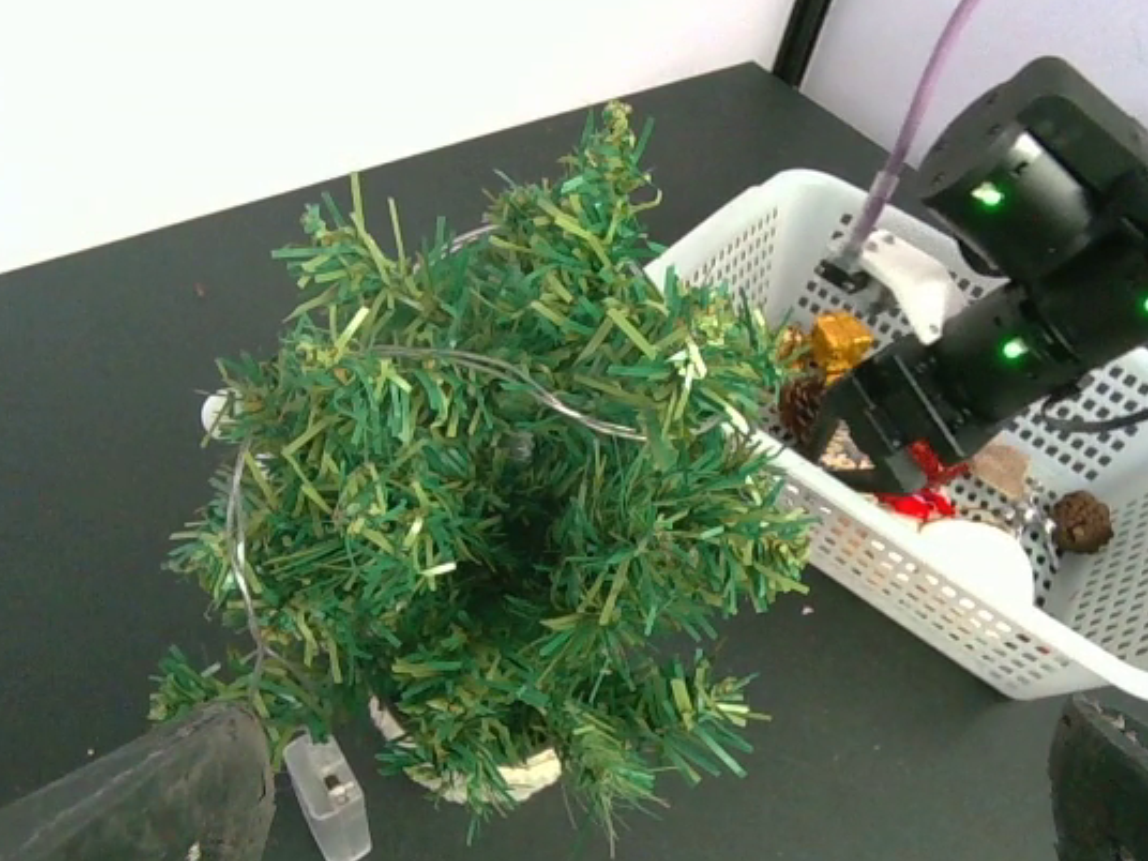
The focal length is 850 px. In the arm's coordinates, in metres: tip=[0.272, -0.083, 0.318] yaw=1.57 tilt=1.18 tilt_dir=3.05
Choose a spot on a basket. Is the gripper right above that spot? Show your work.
Basket: pixel (1129, 615)
Where the gripper would land: below the image
Offset right in the image ≈ 0.295 m
Offset up in the image ≈ 0.191 m
Image right, in the arm's axes = (cos(yaw), sin(yaw)) = (cos(1.57), sin(1.57)) = (0.001, 1.000)
Image up, in the arm's axes = (-sin(yaw), cos(yaw)) = (-1.000, 0.001)
Move = offset right · image right + offset up · image up = 0.295 · (0.001, 1.000) + 0.191 · (-1.000, 0.001) = (-0.191, 0.295) m
New position = tip + move = (0.272, -0.083) + (-0.191, 0.295) = (0.081, 0.212) m
Length of the move = √((-0.191)² + 0.295²) = 0.351 m
Lined up (within 0.02 m)? 0.351 ≥ 0.02, so no
